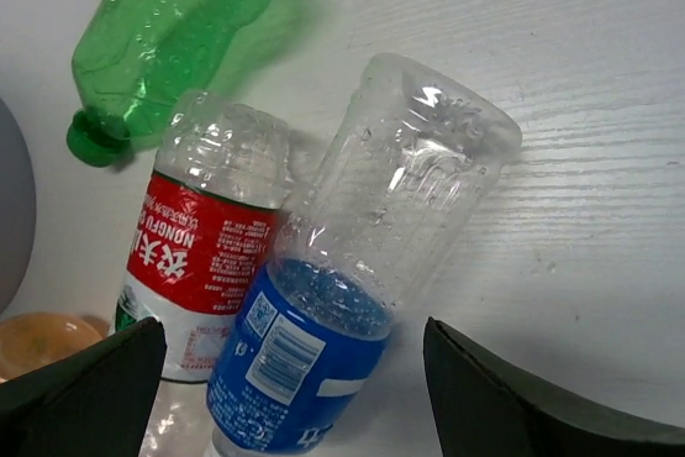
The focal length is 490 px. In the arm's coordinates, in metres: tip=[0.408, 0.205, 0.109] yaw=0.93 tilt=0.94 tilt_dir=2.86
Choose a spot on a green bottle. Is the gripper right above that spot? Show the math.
Green bottle: at (167, 30)
Spot straight below the gripper: (347, 317)
Offset right in the picture ≈ -0.092 m
Offset up in the picture ≈ 0.131 m
Picture right, in the arm's axes = (cos(yaw), sin(yaw)) = (cos(0.93), sin(0.93)) = (0.598, 0.802)
Picture up, in the arm's axes = (-sin(yaw), cos(yaw)) = (-0.802, 0.598)
Move = offset right · picture right + offset up · picture up = -0.092 · (0.598, 0.802) + 0.131 · (-0.802, 0.598) = (-0.160, 0.005) m
Goal = tip + move = (0.408, 0.205) + (-0.160, 0.005) = (0.248, 0.210) m
Length of the move = √((-0.160)² + 0.005²) = 0.160 m
Lined up (within 0.02 m)? 0.160 ≥ 0.02, so no
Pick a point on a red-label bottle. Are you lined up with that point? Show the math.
Red-label bottle: at (209, 258)
Spot straight below the gripper: (347, 317)
Offset right in the picture ≈ -0.062 m
Offset up in the picture ≈ 0.023 m
Picture right, in the arm's axes = (cos(yaw), sin(yaw)) = (cos(0.93), sin(0.93)) = (0.598, 0.802)
Picture up, in the arm's axes = (-sin(yaw), cos(yaw)) = (-0.802, 0.598)
Move = offset right · picture right + offset up · picture up = -0.062 · (0.598, 0.802) + 0.023 · (-0.802, 0.598) = (-0.056, -0.036) m
Goal = tip + move = (0.408, 0.205) + (-0.056, -0.036) = (0.352, 0.169) m
Length of the move = √((-0.056)² + (-0.036)²) = 0.067 m
Lined up (within 0.02 m)? 0.067 ≥ 0.02, so no
